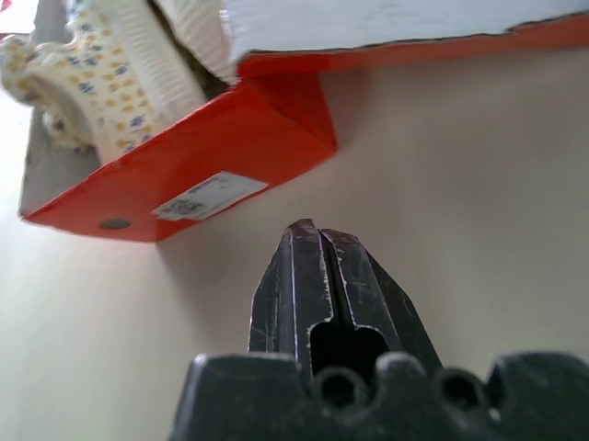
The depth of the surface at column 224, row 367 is 5.4 cm.
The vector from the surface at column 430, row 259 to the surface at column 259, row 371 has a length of 9.0 cm.
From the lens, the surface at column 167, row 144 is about 12.2 cm away.
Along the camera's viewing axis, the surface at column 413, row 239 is 13.0 cm out.
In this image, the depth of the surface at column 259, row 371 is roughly 5.4 cm.
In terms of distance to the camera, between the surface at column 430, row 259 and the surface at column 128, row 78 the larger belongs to the surface at column 128, row 78.
